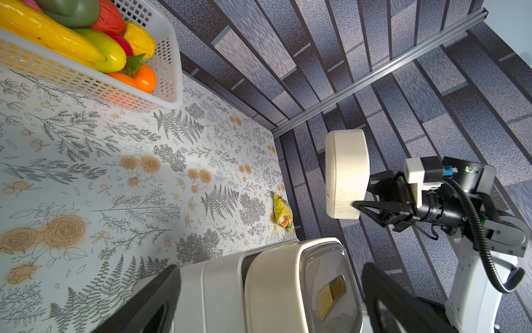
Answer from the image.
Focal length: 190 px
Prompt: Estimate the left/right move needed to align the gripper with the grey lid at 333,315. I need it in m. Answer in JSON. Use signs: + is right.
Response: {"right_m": 0.07}

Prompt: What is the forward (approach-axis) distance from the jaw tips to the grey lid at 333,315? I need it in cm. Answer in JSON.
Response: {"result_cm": 5}

